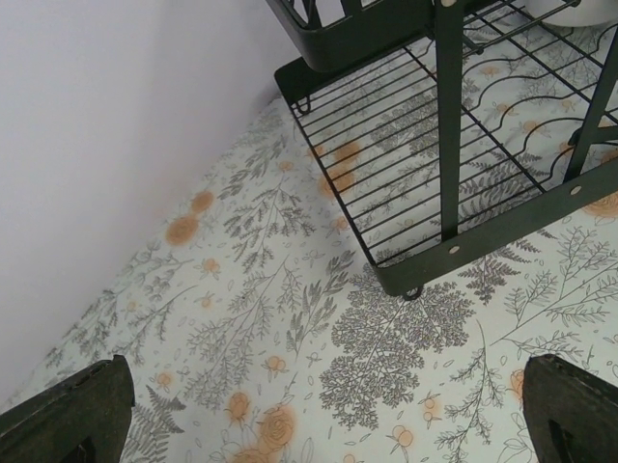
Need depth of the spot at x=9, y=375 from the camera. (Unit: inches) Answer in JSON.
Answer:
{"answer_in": 16.4}
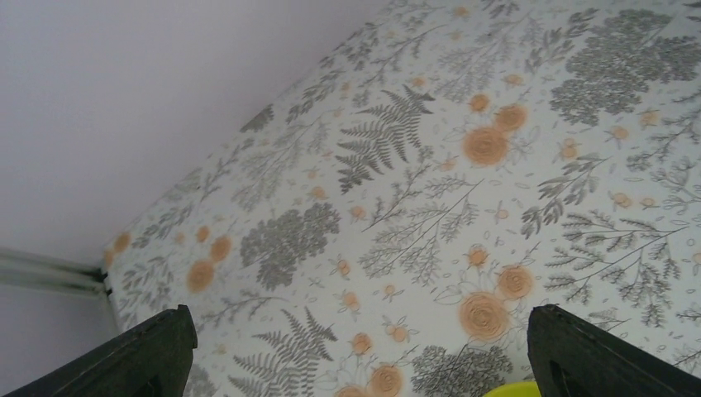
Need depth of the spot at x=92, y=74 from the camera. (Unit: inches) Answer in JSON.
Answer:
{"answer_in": 14.2}
